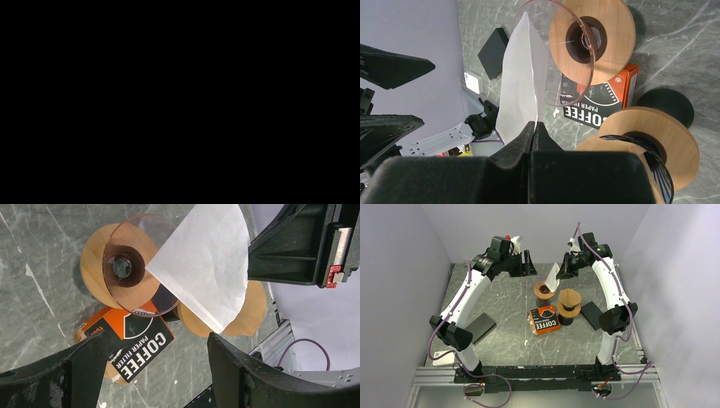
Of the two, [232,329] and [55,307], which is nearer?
[232,329]

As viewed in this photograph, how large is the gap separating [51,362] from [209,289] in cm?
17.4

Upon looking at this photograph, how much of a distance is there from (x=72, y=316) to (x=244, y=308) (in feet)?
0.996

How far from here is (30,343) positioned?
36.6 centimetres

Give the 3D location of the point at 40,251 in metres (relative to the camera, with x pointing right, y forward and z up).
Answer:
(-0.242, 0.372, 0.093)

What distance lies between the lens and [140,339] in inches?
16.71

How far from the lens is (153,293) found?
1.108ft

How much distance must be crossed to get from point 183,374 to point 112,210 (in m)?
0.404

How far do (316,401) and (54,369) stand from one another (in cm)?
7.9

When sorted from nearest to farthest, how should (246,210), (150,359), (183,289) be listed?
(183,289)
(150,359)
(246,210)

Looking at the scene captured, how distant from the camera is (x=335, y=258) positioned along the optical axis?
0.606ft

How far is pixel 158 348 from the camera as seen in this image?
45.0 cm

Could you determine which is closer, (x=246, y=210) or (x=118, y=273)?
(x=118, y=273)

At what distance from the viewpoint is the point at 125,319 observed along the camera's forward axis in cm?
40.3

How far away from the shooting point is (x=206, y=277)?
230 millimetres

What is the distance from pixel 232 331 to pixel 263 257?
0.461ft

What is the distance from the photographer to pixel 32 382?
63 mm

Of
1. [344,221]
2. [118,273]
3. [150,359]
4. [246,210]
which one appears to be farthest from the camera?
[246,210]

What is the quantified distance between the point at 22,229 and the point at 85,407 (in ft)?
1.240

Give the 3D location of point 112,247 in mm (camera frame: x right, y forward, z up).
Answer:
(-93, 301, 80)

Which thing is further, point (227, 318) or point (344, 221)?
point (227, 318)

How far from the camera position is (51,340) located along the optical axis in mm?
384

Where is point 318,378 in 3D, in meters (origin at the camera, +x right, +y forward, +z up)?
(0.260, 0.433, -0.138)
